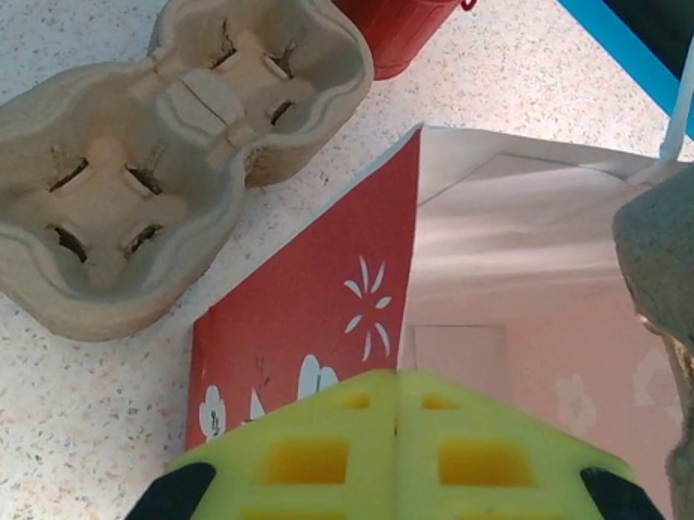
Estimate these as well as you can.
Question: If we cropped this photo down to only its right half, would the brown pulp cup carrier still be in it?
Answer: no

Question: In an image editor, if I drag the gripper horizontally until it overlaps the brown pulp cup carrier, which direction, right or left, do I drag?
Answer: left

